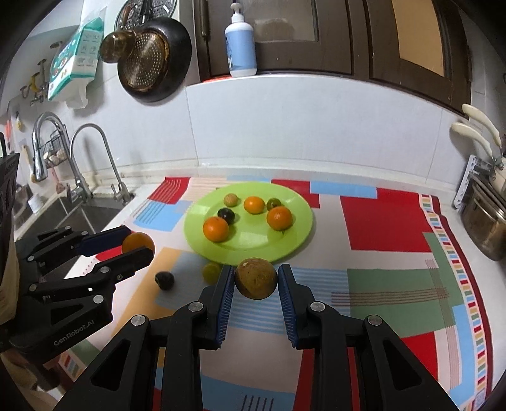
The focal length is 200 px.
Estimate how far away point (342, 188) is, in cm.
38.8
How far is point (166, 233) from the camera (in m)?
0.330
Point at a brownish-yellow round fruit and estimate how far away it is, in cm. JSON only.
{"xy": [256, 278], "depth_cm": 10.5}
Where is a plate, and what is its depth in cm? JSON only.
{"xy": [253, 242], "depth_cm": 29.5}
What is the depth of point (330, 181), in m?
0.399
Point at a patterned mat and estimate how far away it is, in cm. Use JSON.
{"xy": [386, 221], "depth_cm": 31.0}
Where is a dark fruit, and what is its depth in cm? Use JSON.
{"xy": [164, 280], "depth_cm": 22.8}
